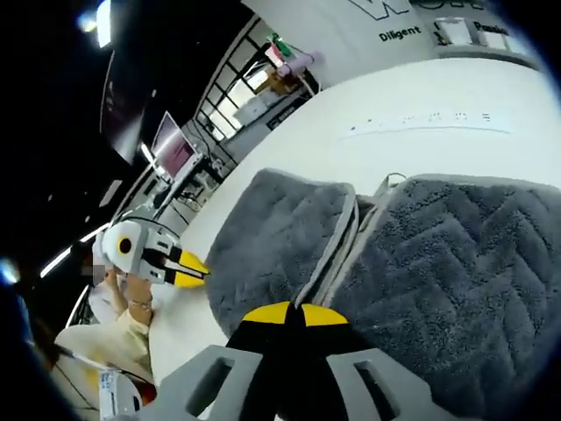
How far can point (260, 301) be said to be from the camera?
130 millimetres

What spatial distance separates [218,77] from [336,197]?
208.62 inches

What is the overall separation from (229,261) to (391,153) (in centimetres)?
23.0

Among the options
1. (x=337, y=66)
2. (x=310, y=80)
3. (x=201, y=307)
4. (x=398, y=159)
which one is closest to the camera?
(x=398, y=159)

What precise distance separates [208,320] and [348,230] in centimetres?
20.2

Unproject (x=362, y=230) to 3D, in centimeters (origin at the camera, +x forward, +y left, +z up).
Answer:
(11.6, -4.7, -0.8)

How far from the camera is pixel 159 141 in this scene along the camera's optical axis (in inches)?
25.54

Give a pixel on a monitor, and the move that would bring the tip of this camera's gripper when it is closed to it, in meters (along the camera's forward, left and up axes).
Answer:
[170,145], offset (0.503, 0.531, 0.373)

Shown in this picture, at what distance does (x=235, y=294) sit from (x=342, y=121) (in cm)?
37.6

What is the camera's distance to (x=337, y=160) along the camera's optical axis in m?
0.257

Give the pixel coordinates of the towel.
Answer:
[439, 262]

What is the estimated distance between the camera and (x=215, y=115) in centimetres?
482.9

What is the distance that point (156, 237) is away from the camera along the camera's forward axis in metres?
0.229

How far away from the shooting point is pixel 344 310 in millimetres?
95

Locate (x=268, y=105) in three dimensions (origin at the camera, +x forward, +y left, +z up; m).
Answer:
(2.093, 0.292, 1.479)

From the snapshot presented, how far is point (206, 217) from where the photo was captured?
490 millimetres

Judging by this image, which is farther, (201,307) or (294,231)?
(201,307)

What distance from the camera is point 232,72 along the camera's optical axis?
3.236 meters
